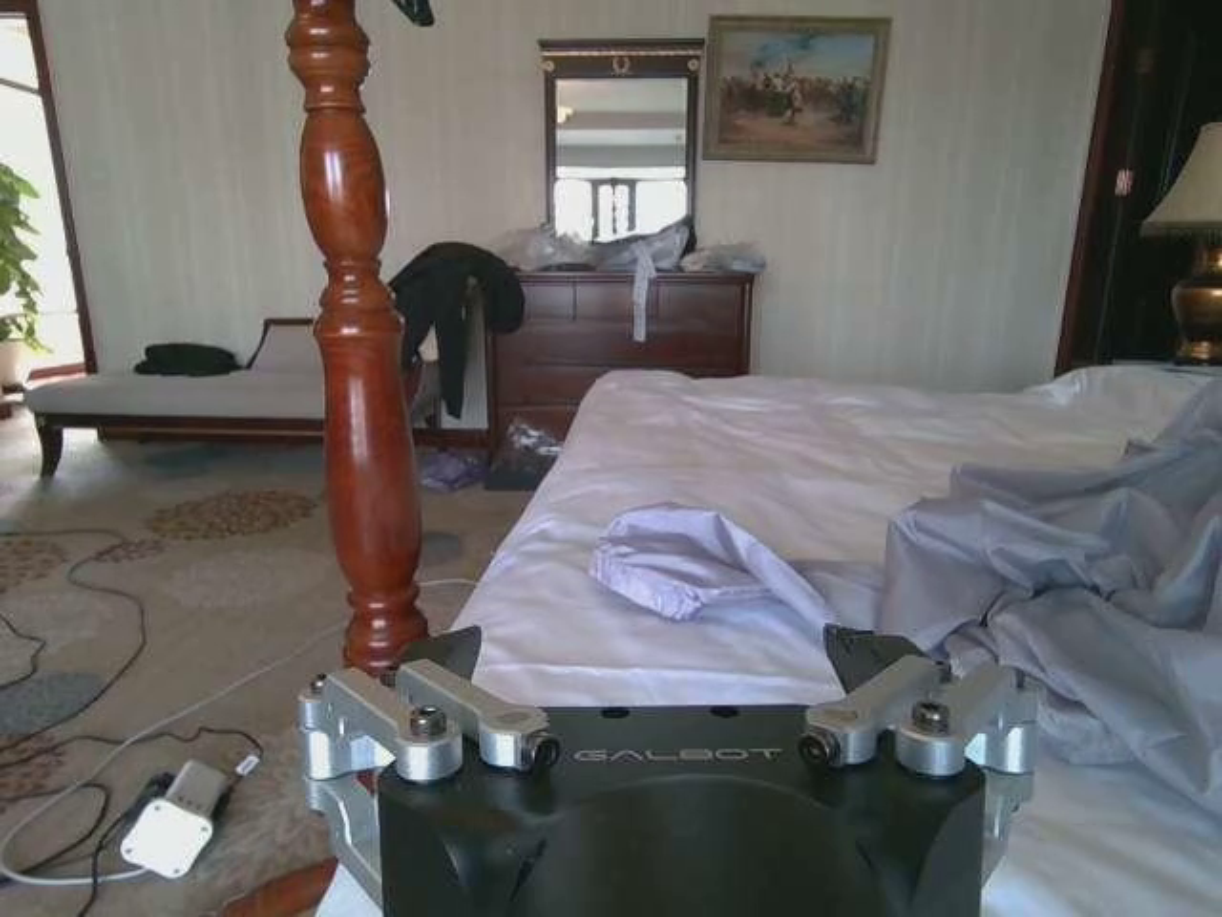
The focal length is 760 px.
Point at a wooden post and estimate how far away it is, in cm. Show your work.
Location: (358, 329)
Opposite edges: (318, 340), (402, 332)
Size in pixels = √((402 - 318)² + (340 - 332)²) = 84 px
True size ≈ 8.1 cm
Distance from the camera = focal length × true size / size in pixels = 760 × 8.1 / 84 = 73.3 cm
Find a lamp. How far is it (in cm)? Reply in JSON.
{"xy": [1190, 211], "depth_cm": 227.8}
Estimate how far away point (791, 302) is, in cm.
372.1
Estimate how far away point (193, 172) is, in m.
3.688
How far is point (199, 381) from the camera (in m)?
3.454
